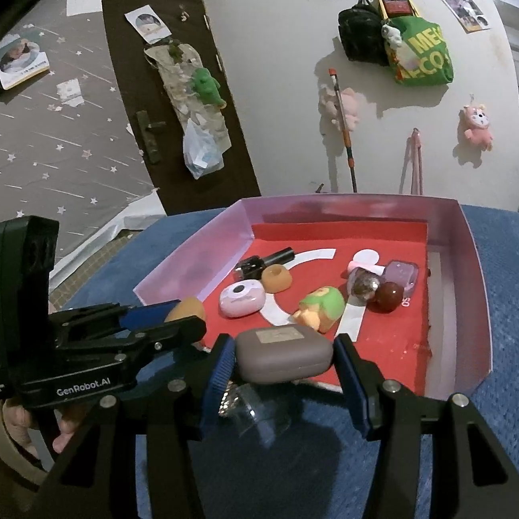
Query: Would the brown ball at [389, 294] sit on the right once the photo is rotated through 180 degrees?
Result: No
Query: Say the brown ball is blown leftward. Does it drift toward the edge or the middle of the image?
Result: The middle
